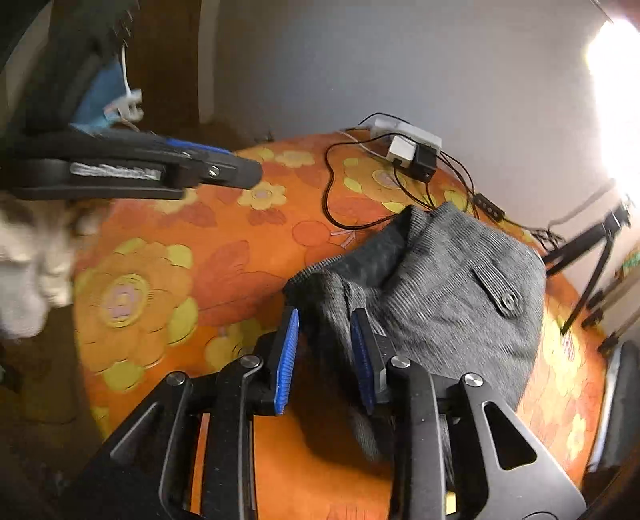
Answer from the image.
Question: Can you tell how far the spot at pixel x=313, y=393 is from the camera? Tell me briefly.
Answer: Roughly 6.3 in.

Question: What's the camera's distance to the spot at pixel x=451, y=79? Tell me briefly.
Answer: It's about 13.6 in away.

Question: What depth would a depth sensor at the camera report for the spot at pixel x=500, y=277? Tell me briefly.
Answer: 7.3 in.

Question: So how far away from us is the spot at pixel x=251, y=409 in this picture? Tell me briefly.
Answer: It's 2.4 in away.

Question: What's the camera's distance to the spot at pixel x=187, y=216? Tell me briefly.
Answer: Approximately 10.5 in.

